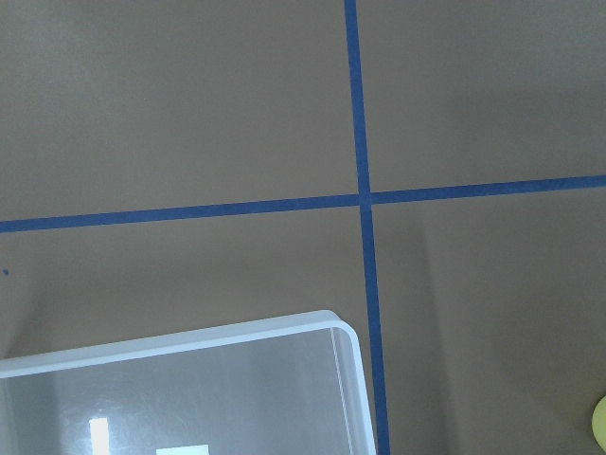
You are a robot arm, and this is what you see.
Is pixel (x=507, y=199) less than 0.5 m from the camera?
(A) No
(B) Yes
B
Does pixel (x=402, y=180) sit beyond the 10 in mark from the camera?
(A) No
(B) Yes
B
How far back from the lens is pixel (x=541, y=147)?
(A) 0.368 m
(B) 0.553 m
A
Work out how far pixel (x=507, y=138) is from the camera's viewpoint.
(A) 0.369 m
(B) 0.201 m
A
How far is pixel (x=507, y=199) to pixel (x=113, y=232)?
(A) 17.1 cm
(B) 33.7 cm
B
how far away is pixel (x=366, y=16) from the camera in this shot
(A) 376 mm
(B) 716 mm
A
